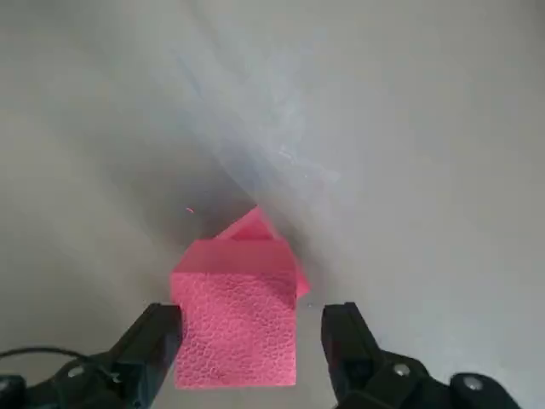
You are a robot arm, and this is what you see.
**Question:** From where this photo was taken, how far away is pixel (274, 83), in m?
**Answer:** 0.256m.

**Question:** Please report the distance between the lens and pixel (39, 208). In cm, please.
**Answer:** 26.1cm.

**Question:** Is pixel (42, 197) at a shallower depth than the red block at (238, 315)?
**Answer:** No.

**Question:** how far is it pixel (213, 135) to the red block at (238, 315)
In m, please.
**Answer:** 0.154m.

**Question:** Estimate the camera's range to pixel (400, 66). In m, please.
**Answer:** 0.258m.

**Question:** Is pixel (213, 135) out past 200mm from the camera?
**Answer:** Yes.

